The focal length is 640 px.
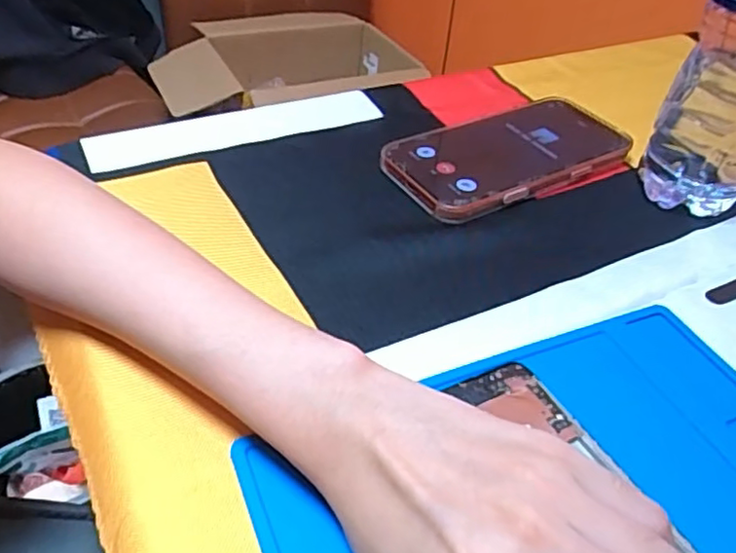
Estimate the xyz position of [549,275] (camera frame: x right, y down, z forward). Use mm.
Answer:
(98, -1, 347)

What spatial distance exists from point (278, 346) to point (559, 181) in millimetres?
247

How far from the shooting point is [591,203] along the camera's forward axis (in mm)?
404

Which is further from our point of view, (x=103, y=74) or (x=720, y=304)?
(x=103, y=74)

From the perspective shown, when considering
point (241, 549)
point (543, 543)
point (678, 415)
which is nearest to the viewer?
point (543, 543)

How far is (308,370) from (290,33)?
3.134 ft

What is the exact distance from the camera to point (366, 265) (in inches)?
13.75

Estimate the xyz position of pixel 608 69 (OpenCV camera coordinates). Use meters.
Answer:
(0.210, -0.181, 0.562)

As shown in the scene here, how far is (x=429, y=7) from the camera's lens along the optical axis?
1.650 metres

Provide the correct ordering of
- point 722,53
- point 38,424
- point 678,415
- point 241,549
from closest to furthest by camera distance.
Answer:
point 241,549
point 678,415
point 722,53
point 38,424

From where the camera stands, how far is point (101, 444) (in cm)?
26.2

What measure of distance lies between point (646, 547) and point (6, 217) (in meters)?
0.283

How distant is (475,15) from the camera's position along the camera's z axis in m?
1.630

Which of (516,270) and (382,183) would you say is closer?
(516,270)

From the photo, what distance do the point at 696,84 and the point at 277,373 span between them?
0.283m

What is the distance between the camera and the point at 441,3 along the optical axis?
161.7 cm

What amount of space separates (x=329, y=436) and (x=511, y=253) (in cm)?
18.2

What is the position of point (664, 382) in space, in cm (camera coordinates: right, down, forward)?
(13.6, 4.8, 29.6)

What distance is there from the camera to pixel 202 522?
0.770 feet

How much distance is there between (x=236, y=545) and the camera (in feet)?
0.752

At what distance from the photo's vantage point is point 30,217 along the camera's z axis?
0.288 m

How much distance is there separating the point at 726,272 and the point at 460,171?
16.2 centimetres

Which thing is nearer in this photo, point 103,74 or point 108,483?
point 108,483
